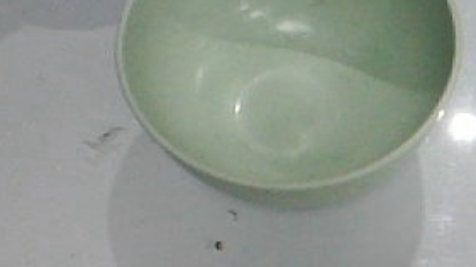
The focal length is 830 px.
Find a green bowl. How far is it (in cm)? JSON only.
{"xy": [288, 38], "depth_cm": 39.1}
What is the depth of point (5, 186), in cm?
36.6
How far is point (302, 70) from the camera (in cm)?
38.1
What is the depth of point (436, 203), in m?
0.363
